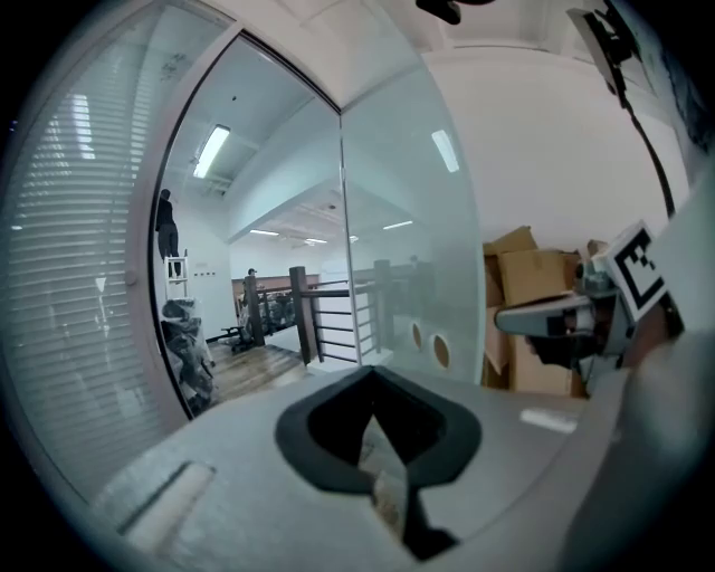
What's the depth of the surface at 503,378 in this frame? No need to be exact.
0.5 m

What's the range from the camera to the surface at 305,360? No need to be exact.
1.8 m

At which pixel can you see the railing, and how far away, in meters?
324,317, 1.7 m

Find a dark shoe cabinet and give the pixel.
not in frame

